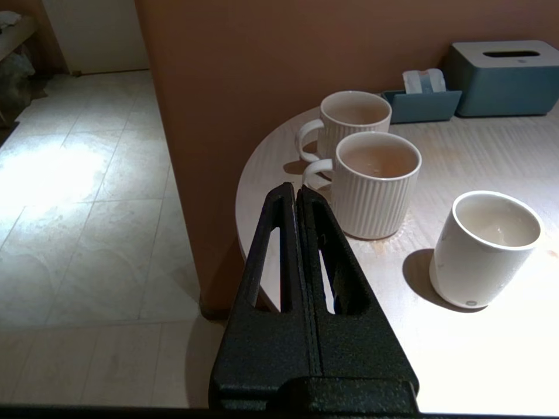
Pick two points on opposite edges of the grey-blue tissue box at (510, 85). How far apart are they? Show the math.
True span ≈ 13.4 cm
Endpoints: (509, 40), (511, 115)
Span in pixels = √((511 − 509)² + (115 − 40)²) = 75 px
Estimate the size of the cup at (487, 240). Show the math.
True span ≈ 11.8 cm
Endpoints: (460, 307), (507, 195)
Span in pixels = √((507 − 460)² + (307 − 195)²) = 121 px
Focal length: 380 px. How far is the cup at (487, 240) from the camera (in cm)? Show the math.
Distance = focal length × true span ÷ span in pixels = 380 × 11.8 ÷ 121 = 37.1 cm
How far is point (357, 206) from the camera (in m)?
0.42
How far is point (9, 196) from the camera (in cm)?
165.7
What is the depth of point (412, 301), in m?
0.40
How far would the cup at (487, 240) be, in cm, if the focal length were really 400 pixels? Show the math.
Distance = focal length × true span ÷ span in pixels = 400 × 11.8 ÷ 121 = 39.0 cm
